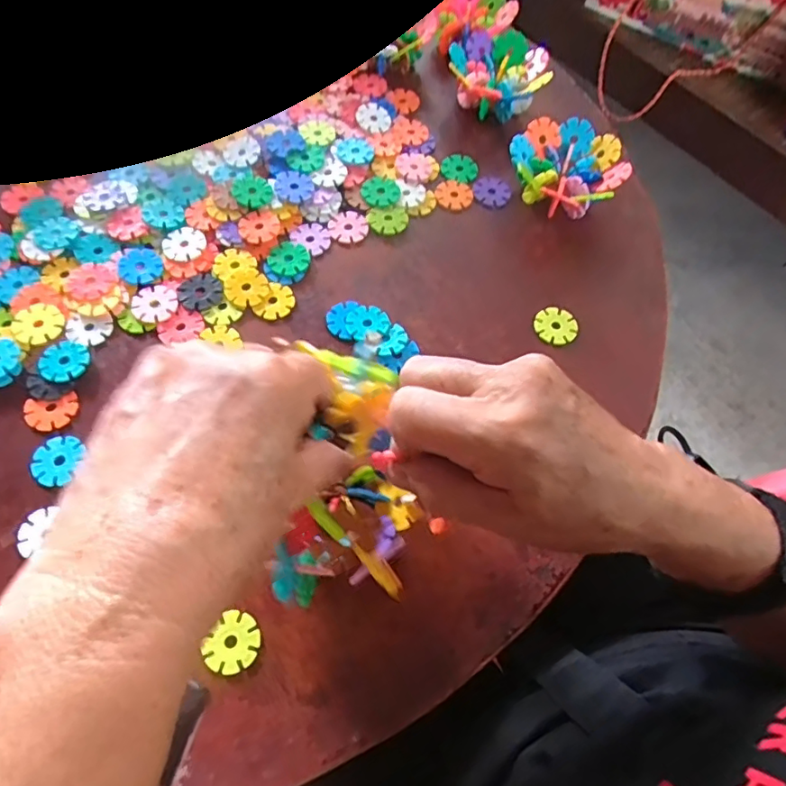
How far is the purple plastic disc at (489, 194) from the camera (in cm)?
46.7
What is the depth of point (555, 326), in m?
0.41
